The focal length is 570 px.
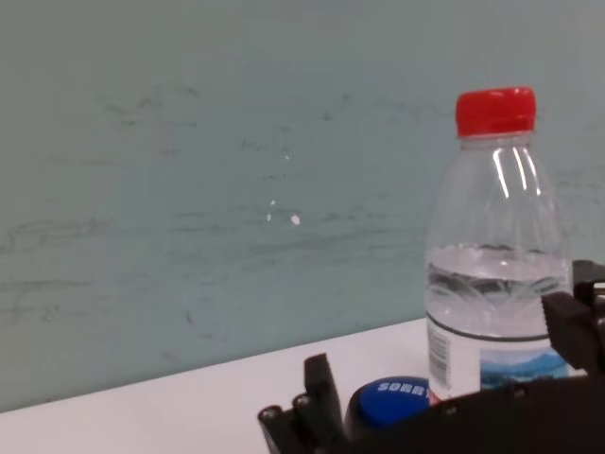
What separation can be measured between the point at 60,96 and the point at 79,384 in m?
0.230

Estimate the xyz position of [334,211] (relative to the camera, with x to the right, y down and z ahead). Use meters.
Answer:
(0.024, -0.025, 0.542)

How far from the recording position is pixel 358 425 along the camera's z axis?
0.354 meters

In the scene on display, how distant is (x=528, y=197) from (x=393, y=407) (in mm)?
173

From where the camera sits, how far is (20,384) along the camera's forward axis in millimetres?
451

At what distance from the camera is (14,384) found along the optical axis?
450 mm

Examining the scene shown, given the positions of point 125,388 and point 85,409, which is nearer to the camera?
point 85,409

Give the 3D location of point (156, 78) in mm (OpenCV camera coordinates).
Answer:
(-121, -126, 451)

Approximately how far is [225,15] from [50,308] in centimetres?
27.2

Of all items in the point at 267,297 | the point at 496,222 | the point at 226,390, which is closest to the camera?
the point at 496,222

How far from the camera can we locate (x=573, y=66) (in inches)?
25.12

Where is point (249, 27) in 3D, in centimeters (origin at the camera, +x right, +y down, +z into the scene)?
(-5.0, -17.4, 47.5)

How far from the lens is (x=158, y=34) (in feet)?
1.462

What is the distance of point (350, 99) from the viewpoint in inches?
20.76

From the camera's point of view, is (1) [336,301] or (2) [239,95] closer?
(2) [239,95]

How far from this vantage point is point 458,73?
573 mm

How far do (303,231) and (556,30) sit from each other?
0.357m

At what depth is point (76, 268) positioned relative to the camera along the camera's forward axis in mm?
452

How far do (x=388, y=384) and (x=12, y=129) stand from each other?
322 mm

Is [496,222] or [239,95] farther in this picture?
[239,95]

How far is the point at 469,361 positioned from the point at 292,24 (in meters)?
0.351

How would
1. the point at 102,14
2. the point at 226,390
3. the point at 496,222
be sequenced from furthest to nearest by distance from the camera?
the point at 226,390
the point at 102,14
the point at 496,222

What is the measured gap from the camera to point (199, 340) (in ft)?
1.667
